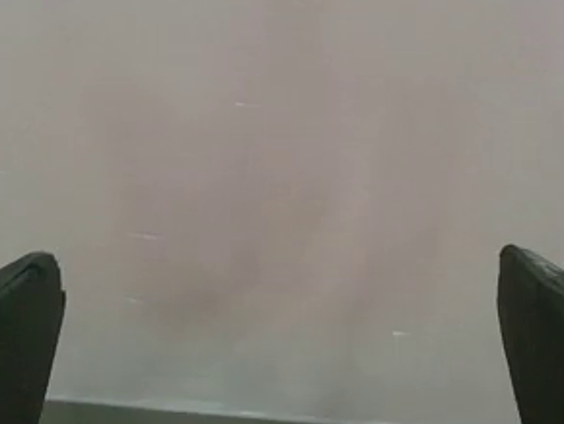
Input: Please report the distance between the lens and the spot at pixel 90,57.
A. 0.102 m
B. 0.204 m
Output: B
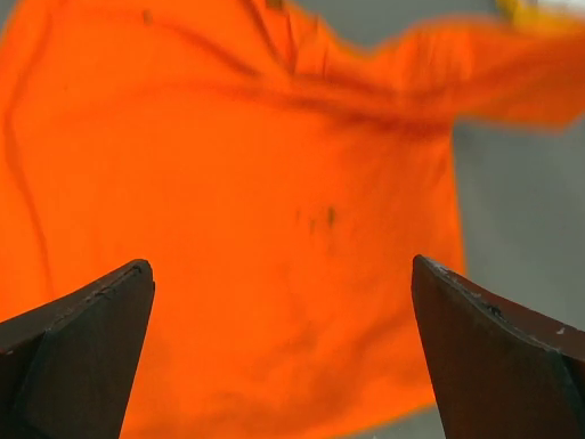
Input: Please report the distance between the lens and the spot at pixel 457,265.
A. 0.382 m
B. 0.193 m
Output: A
